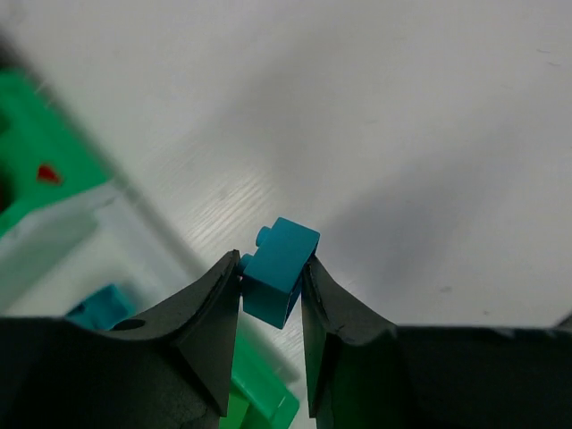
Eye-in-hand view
(1) The small teal-blue plastic brick @ column 288, row 250 further away than point column 470, row 36? Return a boolean.
Solution: false
(2) how far away is point column 195, row 222 from the camera in this shot
(in metres)
Solution: about 0.312 metres
(3) Tell me how far into the scene point column 356, row 113 sits, measured from the camera. (in metres)
Solution: about 0.304 metres
(4) Point column 316, row 206 is how far from the camera? (in metres)
Solution: about 0.307 metres
(5) Point column 354, row 90 — depth? (in metres)
Solution: about 0.304 metres
(6) How far is point column 89, row 164 from where the picture was taken? (in metres)
Solution: about 0.282 metres
